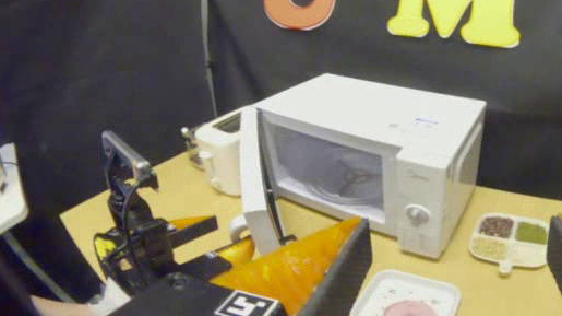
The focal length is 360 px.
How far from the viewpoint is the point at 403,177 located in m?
0.520

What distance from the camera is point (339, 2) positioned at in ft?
2.933

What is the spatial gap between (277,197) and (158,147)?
0.715m

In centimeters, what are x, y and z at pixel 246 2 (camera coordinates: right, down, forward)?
(-17.0, -59.3, 114.7)

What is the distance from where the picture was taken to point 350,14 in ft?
2.908

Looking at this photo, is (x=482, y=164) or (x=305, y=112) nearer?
(x=305, y=112)

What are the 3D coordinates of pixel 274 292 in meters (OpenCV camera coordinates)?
(-0.007, 0.048, 0.107)

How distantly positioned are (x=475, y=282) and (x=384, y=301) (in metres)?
0.164

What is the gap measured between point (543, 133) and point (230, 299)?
862 mm

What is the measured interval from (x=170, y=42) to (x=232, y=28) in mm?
265

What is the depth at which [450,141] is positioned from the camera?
0.518 m

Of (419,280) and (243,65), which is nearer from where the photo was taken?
(419,280)

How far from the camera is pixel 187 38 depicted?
1.309 meters

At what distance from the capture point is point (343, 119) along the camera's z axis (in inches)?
25.42

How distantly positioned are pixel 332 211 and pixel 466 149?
13.07 inches

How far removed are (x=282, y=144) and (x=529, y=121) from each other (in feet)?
1.982

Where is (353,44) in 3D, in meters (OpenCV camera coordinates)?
(0.193, -0.363, 0.925)

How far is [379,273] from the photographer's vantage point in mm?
579

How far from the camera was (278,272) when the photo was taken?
12.0 centimetres

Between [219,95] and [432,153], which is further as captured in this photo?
[219,95]

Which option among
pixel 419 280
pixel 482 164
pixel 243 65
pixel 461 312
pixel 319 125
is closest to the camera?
pixel 461 312

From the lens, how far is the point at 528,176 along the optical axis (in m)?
0.740

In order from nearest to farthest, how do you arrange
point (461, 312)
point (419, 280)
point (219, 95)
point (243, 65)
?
point (461, 312)
point (419, 280)
point (243, 65)
point (219, 95)
